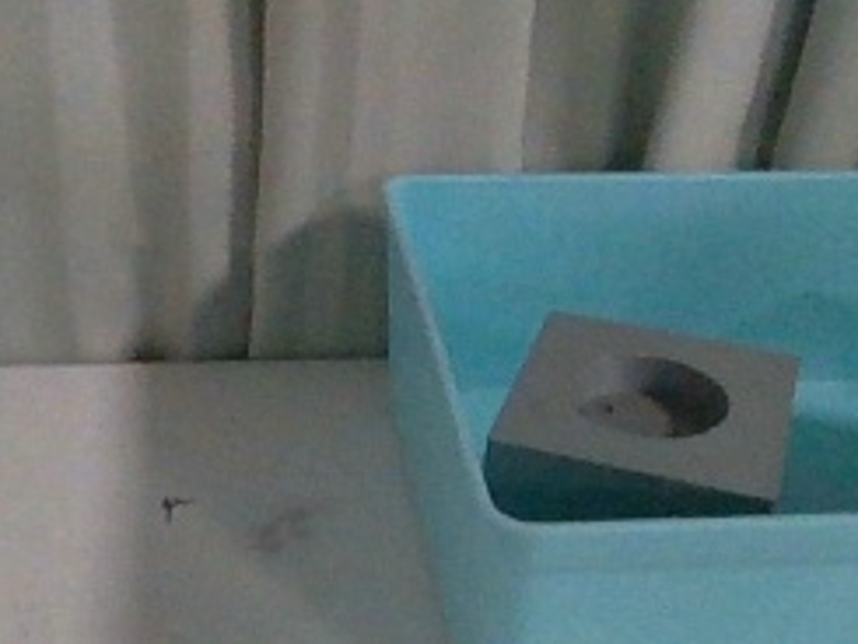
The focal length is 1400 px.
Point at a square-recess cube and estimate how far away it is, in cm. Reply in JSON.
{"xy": [632, 425], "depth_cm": 46.7}
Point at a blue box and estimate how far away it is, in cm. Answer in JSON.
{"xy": [817, 628], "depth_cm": 39.7}
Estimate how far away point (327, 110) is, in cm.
56.0
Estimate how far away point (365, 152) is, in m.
0.57
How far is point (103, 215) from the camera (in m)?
0.59
